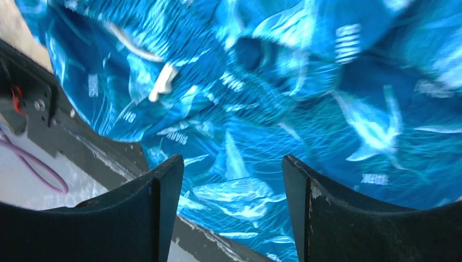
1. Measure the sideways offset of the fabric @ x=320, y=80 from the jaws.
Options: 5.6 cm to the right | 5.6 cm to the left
5.6 cm to the right
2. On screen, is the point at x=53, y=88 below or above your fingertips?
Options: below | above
above
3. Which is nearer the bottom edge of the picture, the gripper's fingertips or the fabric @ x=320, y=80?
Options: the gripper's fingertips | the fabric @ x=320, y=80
the gripper's fingertips
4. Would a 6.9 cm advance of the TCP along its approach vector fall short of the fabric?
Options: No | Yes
No
